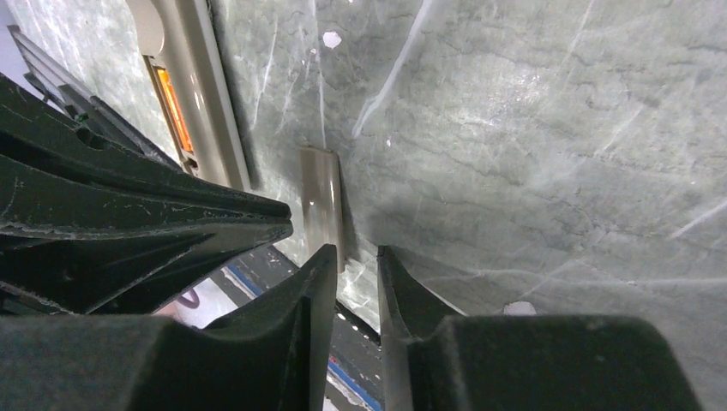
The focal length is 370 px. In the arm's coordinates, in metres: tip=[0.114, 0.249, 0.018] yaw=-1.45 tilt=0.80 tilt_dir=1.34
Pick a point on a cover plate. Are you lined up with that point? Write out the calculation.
Cover plate: at (321, 201)
Spot straight below the gripper: (371, 239)
Offset right in the picture ≈ -0.025 m
Offset up in the picture ≈ 0.010 m
Picture right, in the arm's axes = (cos(yaw), sin(yaw)) = (cos(-1.45), sin(-1.45)) = (0.121, -0.993)
Picture up, in the arm's axes = (-sin(yaw), cos(yaw)) = (0.993, 0.121)
Move = offset right * picture right + offset up * picture up = -0.025 * (0.121, -0.993) + 0.010 * (0.993, 0.121) = (0.007, 0.026) m
Goal = tip + move = (0.114, 0.249) + (0.007, 0.026) = (0.121, 0.275) m
Length of the move = sqrt(0.007^2 + 0.026^2) = 0.027 m
Lined up (within 0.02 m)? 0.027 >= 0.02, so no
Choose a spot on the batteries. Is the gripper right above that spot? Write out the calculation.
Batteries: at (171, 104)
Spot straight below the gripper: (371, 239)
Offset right in the picture ≈ -0.116 m
Offset up in the picture ≈ 0.035 m
Picture right, in the arm's axes = (cos(yaw), sin(yaw)) = (cos(-1.45), sin(-1.45)) = (0.121, -0.993)
Picture up, in the arm's axes = (-sin(yaw), cos(yaw)) = (0.993, 0.121)
Move = offset right * picture right + offset up * picture up = -0.116 * (0.121, -0.993) + 0.035 * (0.993, 0.121) = (0.021, 0.119) m
Goal = tip + move = (0.114, 0.249) + (0.021, 0.119) = (0.135, 0.368) m
Length of the move = sqrt(0.021^2 + 0.119^2) = 0.121 m
Lined up (within 0.02 m)? 0.121 >= 0.02, so no
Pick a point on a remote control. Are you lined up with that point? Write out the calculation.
Remote control: at (199, 95)
Spot straight below the gripper: (371, 239)
Offset right in the picture ≈ -0.089 m
Offset up in the picture ≈ 0.044 m
Picture right, in the arm's axes = (cos(yaw), sin(yaw)) = (cos(-1.45), sin(-1.45)) = (0.121, -0.993)
Picture up, in the arm's axes = (-sin(yaw), cos(yaw)) = (0.993, 0.121)
Move = offset right * picture right + offset up * picture up = -0.089 * (0.121, -0.993) + 0.044 * (0.993, 0.121) = (0.033, 0.094) m
Goal = tip + move = (0.114, 0.249) + (0.033, 0.094) = (0.147, 0.343) m
Length of the move = sqrt(0.033^2 + 0.094^2) = 0.100 m
Lined up (within 0.02 m)? 0.100 >= 0.02, so no
